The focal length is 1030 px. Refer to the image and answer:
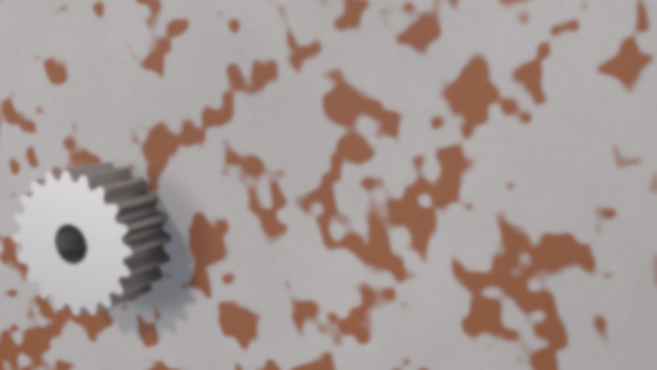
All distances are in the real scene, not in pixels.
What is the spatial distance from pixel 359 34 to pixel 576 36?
0.032 meters

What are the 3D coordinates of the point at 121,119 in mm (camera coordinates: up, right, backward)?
(11, -34, -172)

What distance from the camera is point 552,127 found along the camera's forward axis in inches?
5.45

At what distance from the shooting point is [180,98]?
0.546 feet

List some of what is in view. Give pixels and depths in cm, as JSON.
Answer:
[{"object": "gear", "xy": [110, 230], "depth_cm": 16.4}]

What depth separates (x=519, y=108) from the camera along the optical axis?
14.0cm

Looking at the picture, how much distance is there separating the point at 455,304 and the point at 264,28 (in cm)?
5.0

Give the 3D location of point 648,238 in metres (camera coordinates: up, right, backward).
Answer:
(-0.007, 0.043, -0.135)

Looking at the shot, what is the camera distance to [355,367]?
6.26 inches

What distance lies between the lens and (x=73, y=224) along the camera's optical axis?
172mm

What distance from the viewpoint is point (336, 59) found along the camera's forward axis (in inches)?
5.99

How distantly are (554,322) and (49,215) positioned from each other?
0.082m

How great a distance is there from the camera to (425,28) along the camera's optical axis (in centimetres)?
14.5

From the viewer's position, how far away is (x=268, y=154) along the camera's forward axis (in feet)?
0.526
